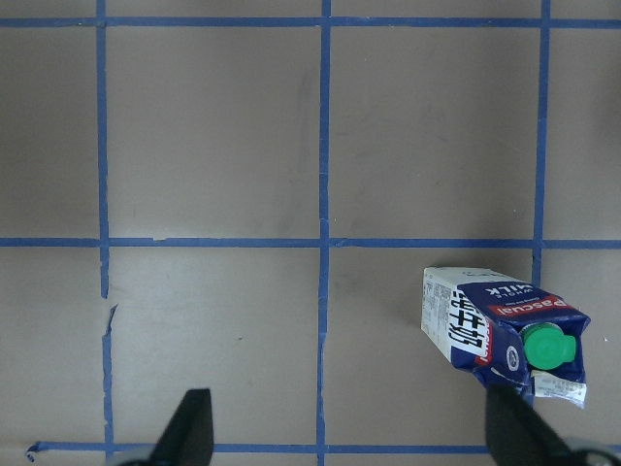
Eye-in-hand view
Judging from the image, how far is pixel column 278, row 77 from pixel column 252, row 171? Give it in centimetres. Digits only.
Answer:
10.4
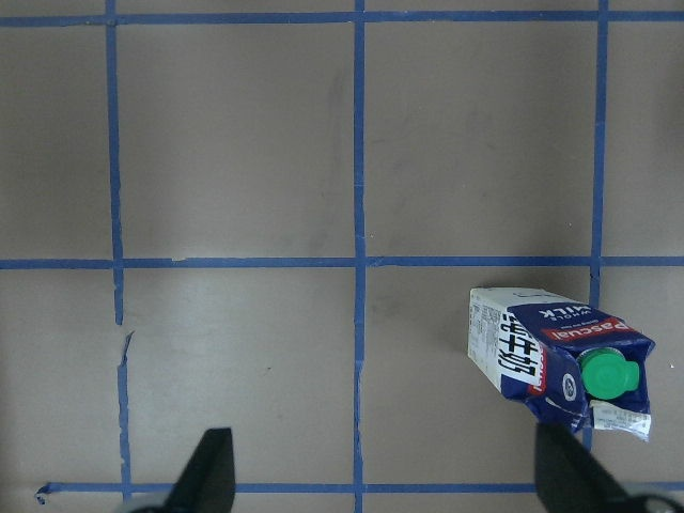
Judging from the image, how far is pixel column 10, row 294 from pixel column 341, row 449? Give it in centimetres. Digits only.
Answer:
37.2
